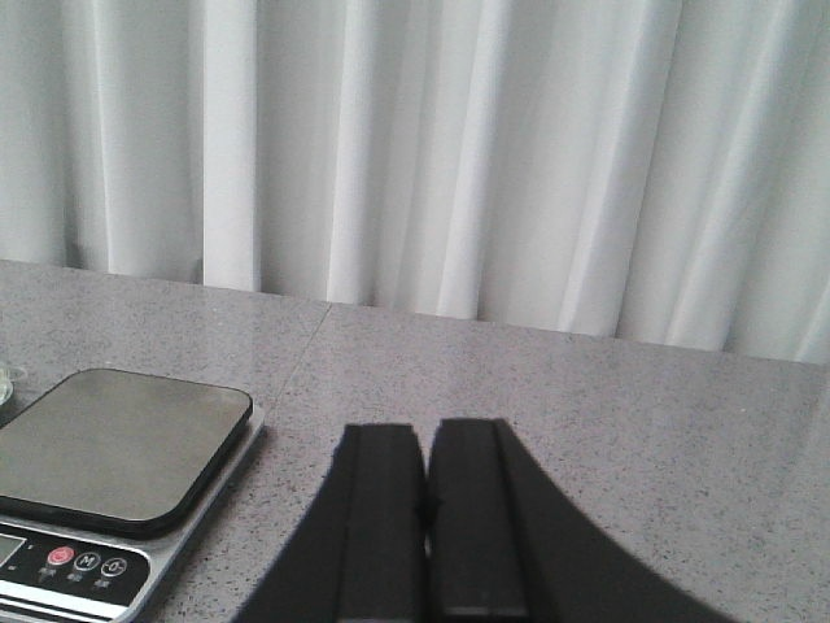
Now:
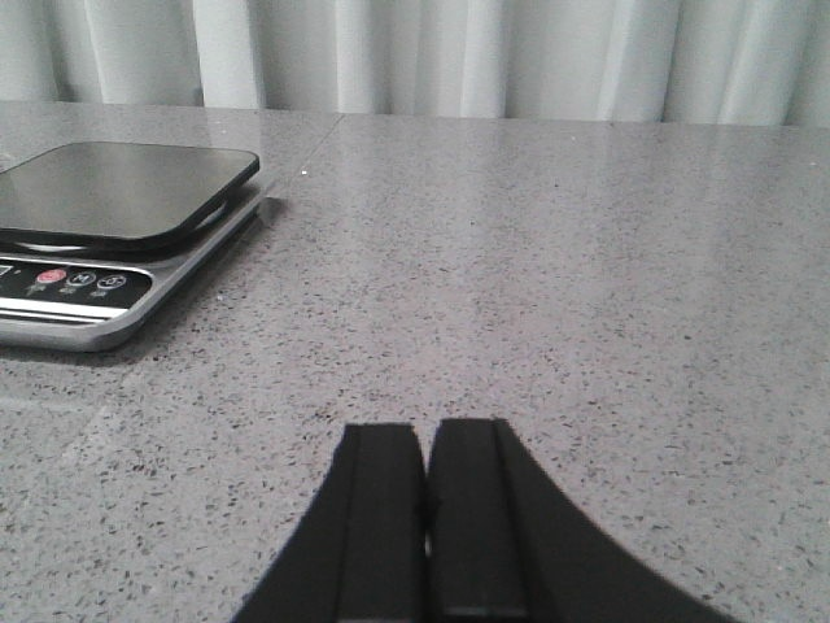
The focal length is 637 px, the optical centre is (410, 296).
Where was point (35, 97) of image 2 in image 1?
[44, 260]
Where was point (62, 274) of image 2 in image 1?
[71, 554]
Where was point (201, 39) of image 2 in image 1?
[208, 228]
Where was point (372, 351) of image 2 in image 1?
out of view
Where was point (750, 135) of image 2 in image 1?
[692, 364]
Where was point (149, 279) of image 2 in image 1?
[147, 565]
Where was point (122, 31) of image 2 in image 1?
[136, 214]
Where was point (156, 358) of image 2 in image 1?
out of view
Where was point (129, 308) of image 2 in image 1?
[128, 606]
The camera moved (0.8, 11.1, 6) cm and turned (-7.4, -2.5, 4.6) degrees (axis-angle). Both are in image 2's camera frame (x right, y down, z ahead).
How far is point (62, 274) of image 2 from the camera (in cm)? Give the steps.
In image 1: (71, 554)
Lens distortion: small
Without the rotation = (71, 554) rotated by (7.4, 2.5, -4.6) degrees = (137, 482)
Shift in y = 482 - 274 = 208 px
Pixels from centre = 482 - 296 = 186 px
Depth = (focal length * move down - pixels from centre * move ahead) / shift = (637 * 11.1 - 186 * 6) / 208 = (7070.7 - 1116) / 208 = 5954.7 / 208 = 28.6 cm
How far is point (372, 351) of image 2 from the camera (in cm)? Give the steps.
In image 1: out of view, so can't triangulate
Depth by eye ≈ 28.2 cm
